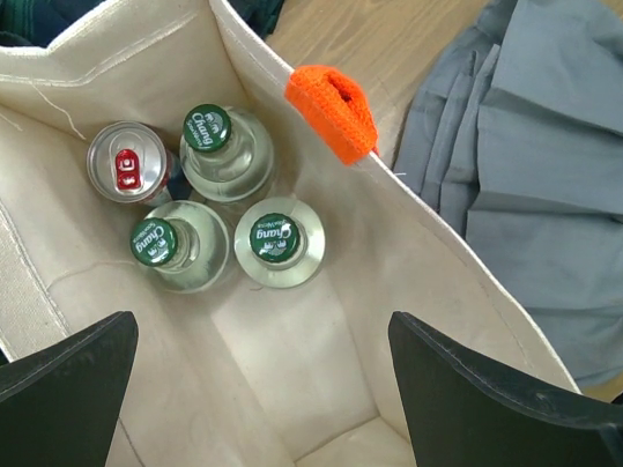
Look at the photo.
<question>To shift the view from the green Chang cap near (153, 236) toward the orange handle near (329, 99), should the camera pan right or left?
A) left
B) right</question>
<answer>B</answer>
<question>Reading the scene left to right like a line of text, which comes first, the green Chang cap near (153, 236) or the orange handle?
A) the green Chang cap
B) the orange handle</question>
<answer>A</answer>
<question>In a nearest-first ordering of the orange handle and the green Chang cap near (153, 236) by distance from the camera, would placing the green Chang cap near (153, 236) first be correct or wrong?
A) correct
B) wrong</question>
<answer>B</answer>
<question>Viewed upside down, would the orange handle look lower in the photo than the green Chang cap near (153, 236)?
A) yes
B) no</question>
<answer>A</answer>
